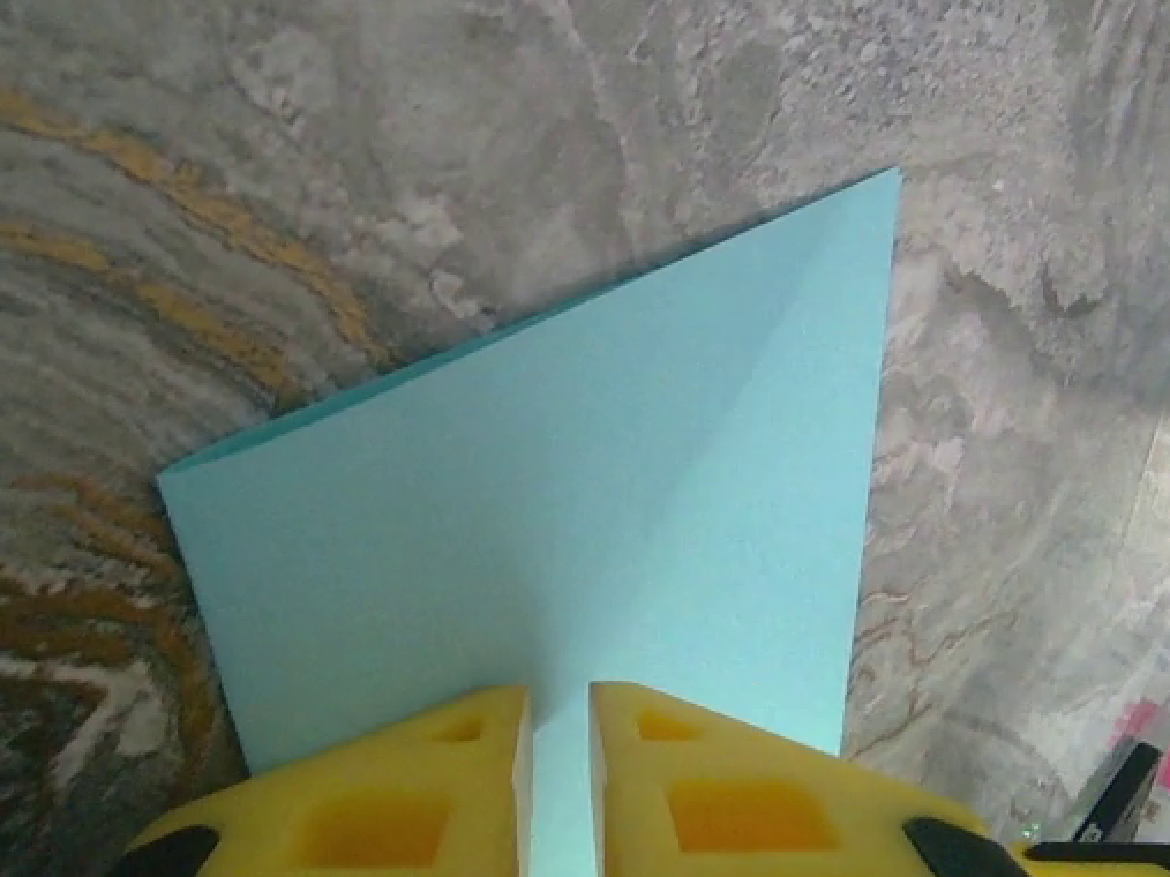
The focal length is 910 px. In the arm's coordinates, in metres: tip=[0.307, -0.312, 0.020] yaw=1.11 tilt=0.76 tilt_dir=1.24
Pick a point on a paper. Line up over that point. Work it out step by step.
Paper: pixel (615, 488)
Spot straight below the gripper: (530, 714)
Error right in the picture ≈ 0.012 m
Error up in the picture ≈ 0.024 m
Picture right, in the arm's axes = (cos(yaw), sin(yaw)) = (cos(1.11), sin(1.11)) = (0.445, 0.896)
Picture up, in the arm's axes = (-sin(yaw), cos(yaw)) = (-0.896, 0.445)
Move = error right × picture right + error up × picture up = 0.012 × (0.445, 0.896) + 0.024 × (-0.896, 0.445) = (-0.016, 0.021) m
Target = tip + move = (0.307, -0.312) + (-0.016, 0.021) = (0.291, -0.291) m
Distance to move = √((-0.016)² + 0.021²) = 0.026 m
Lined up before moving (within 0.02 m)? 0.026 ≥ 0.02, so no
